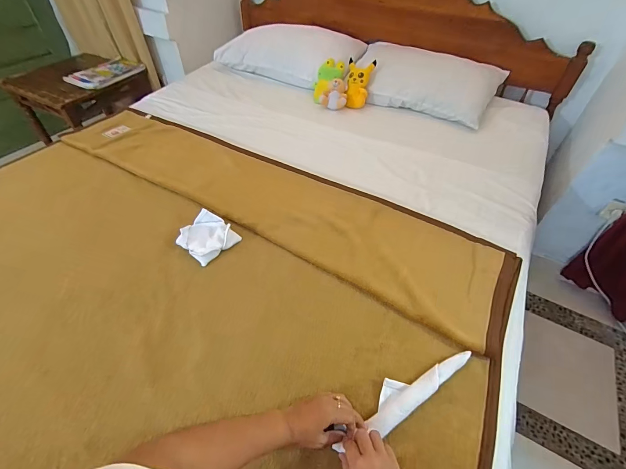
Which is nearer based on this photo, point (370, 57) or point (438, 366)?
point (438, 366)

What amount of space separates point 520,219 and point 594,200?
57.7 centimetres

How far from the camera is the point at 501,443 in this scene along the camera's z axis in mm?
553

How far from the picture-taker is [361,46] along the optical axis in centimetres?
153.7

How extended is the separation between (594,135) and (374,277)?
3.799 ft

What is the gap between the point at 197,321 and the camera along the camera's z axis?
2.240ft

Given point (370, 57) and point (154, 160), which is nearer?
point (154, 160)

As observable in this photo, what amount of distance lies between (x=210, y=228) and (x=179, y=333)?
0.289 metres

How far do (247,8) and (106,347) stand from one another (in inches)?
75.03

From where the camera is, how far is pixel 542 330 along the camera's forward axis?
1229 millimetres

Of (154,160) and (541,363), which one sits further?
(541,363)

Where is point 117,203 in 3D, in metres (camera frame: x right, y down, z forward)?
(-0.569, -0.091, 0.926)

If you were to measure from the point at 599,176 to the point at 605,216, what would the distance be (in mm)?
167

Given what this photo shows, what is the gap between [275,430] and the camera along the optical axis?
48.1 cm

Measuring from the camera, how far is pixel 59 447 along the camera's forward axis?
1.677 feet

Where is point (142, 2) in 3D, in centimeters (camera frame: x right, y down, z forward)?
(-79.8, -108.5, 148.7)

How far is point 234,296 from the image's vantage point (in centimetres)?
72.8

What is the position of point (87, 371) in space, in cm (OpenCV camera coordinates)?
(-42.5, 25.9, 60.0)

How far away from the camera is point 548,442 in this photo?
3.378 ft

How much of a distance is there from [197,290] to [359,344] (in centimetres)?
38.7

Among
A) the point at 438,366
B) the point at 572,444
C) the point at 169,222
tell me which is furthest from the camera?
the point at 572,444

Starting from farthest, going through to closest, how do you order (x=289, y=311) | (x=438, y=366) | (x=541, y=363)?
(x=541, y=363) > (x=289, y=311) > (x=438, y=366)

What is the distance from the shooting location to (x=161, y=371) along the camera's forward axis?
1.995 ft
